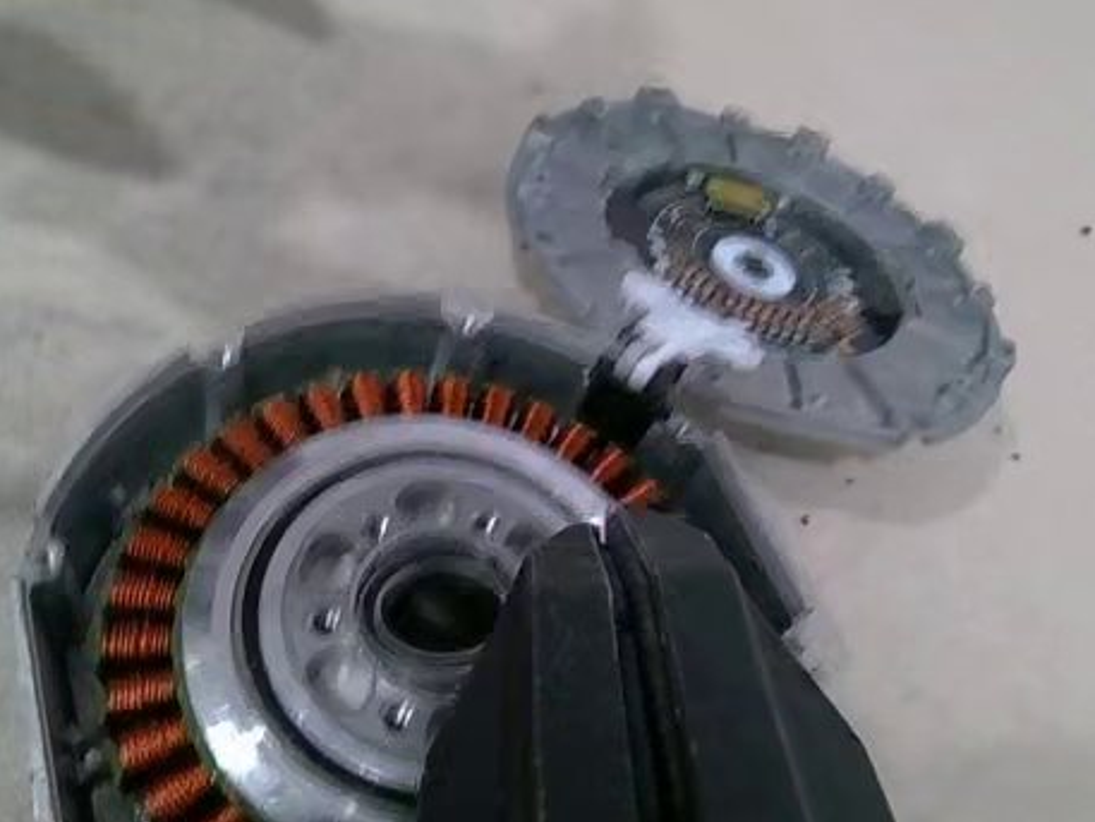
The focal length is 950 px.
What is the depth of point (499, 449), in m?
0.130
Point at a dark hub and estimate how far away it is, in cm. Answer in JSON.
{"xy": [425, 612], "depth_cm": 11.7}
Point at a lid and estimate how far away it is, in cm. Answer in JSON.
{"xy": [760, 262], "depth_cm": 17.2}
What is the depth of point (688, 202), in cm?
17.8
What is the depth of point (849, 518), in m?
0.172
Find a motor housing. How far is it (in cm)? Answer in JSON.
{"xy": [185, 626], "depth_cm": 10.7}
